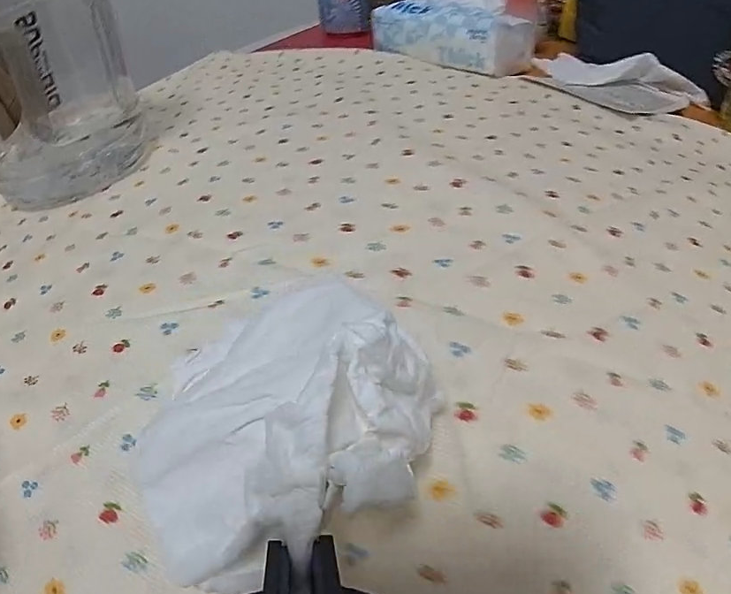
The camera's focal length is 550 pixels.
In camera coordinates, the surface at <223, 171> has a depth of 33.0 cm.
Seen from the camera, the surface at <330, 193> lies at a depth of 30.1 cm.
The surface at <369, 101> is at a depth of 42.1 cm.
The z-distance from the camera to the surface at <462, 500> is 15.5 cm.
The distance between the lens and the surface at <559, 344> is 20.7 cm.
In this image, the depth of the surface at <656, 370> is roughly 19.7 cm.
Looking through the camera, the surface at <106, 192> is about 33.0 cm away.
